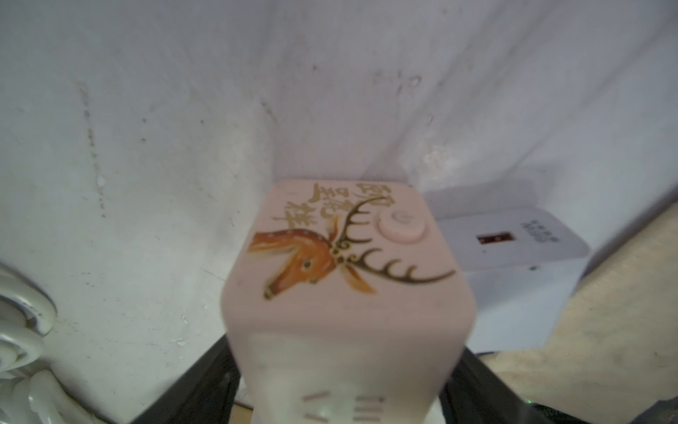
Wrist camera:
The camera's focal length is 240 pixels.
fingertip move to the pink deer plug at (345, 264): Right by 0.002 meters, up by 0.050 meters, back by 0.016 meters.
